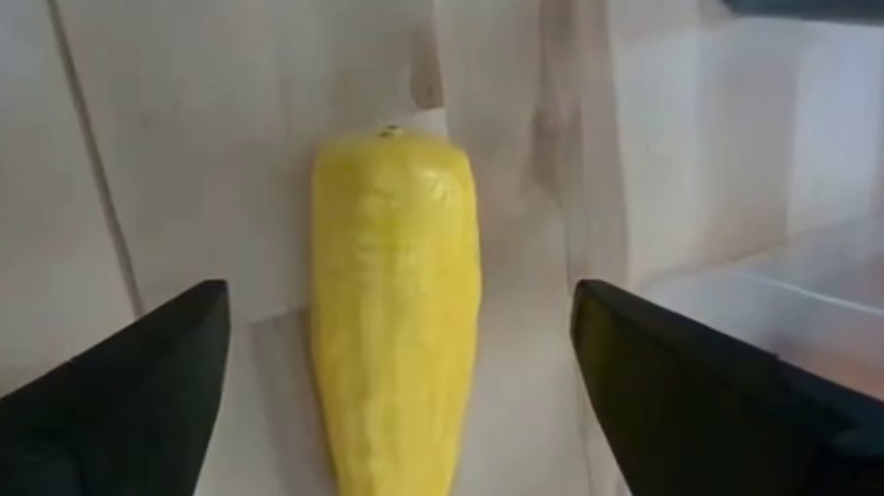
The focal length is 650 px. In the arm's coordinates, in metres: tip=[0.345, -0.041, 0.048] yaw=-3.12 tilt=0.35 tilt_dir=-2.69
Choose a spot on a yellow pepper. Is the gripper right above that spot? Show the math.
Yellow pepper: at (392, 329)
Spot straight below the gripper: (365, 266)
Gap right in the image ~ 0.007 m
Gap up in the image ~ -0.015 m
Image right, in the arm's axes = (cos(yaw), sin(yaw)) = (cos(-3.12), sin(-3.12)) = (-1.000, -0.022)
Image up, in the arm's axes = (-sin(yaw), cos(yaw)) = (0.022, -1.000)
Move = gap right * image right + gap up * image up = 0.007 * (-1.000, -0.022) + (-0.015) * (0.022, -1.000) = (-0.007, 0.015) m
New position = tip + move = (0.345, -0.041) + (-0.007, 0.015) = (0.338, -0.026) m
Length of the move = sqrt((-0.007)**2 + 0.015**2) = 0.017 m
Lined up (within 0.02 m)? 0.017 < 0.02, so yes
